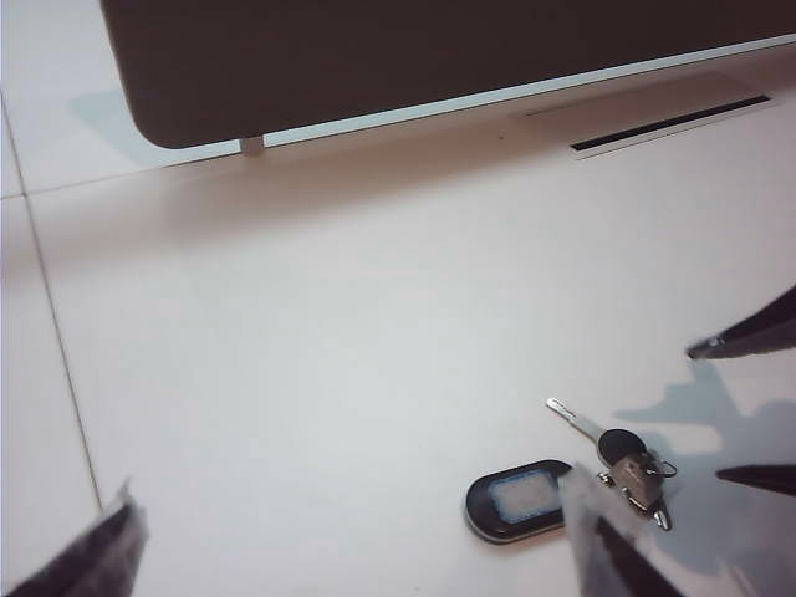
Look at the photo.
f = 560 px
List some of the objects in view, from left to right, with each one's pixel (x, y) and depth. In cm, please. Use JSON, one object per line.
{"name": "dark brown panel", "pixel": [194, 72], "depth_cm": 47.8}
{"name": "black oval device", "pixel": [510, 505], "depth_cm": 30.3}
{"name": "bunch of keys", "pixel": [638, 474], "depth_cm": 32.2}

